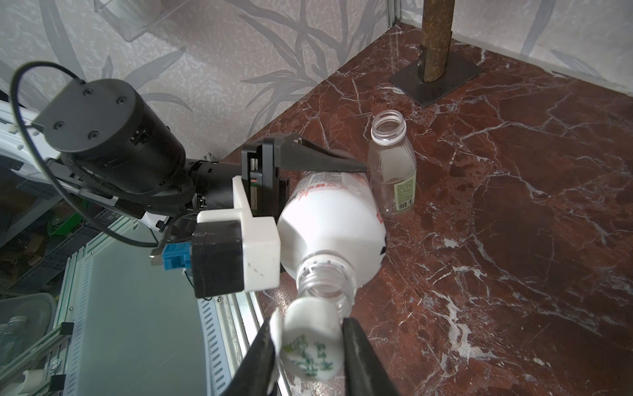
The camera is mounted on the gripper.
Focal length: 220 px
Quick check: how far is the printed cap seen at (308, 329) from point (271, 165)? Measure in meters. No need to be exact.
0.12
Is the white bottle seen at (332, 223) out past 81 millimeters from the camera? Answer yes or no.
yes
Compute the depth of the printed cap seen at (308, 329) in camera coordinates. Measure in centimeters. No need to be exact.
8
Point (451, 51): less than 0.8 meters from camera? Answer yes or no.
yes
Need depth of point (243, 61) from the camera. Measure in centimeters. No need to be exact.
61
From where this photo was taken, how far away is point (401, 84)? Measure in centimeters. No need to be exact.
55
